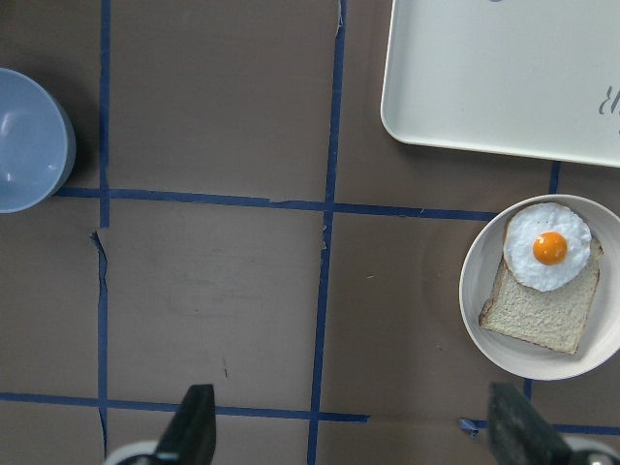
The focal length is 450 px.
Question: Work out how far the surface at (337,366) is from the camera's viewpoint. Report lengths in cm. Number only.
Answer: 50.5

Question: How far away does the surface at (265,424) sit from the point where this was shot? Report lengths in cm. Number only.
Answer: 51.2

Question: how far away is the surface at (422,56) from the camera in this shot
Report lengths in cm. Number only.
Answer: 46.5

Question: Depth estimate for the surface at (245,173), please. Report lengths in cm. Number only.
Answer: 47.8

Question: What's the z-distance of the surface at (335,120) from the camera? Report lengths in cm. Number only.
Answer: 47.3

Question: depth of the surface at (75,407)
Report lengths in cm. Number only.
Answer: 50.7

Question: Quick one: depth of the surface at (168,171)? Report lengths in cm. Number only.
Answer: 47.7

